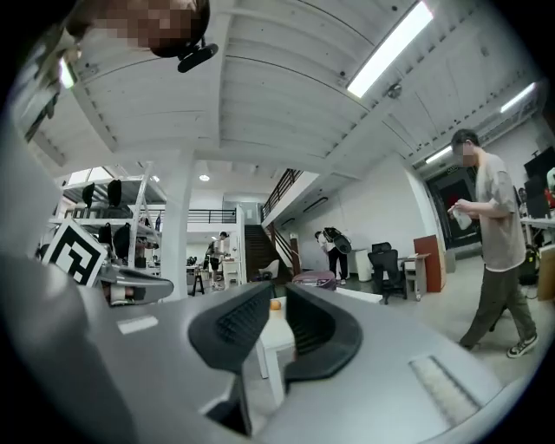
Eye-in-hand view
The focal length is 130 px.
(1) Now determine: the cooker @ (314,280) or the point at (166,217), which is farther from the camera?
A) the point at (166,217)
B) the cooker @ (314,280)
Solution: A) the point at (166,217)
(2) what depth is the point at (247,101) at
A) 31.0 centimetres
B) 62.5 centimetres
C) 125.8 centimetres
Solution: C) 125.8 centimetres
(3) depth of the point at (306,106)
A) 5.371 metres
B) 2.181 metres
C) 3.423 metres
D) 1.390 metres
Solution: D) 1.390 metres
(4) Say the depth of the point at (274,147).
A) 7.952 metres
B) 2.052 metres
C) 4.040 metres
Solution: B) 2.052 metres
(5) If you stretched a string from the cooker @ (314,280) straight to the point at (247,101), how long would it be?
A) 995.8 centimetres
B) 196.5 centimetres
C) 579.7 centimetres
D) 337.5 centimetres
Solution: B) 196.5 centimetres
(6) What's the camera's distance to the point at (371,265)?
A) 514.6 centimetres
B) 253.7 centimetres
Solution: B) 253.7 centimetres
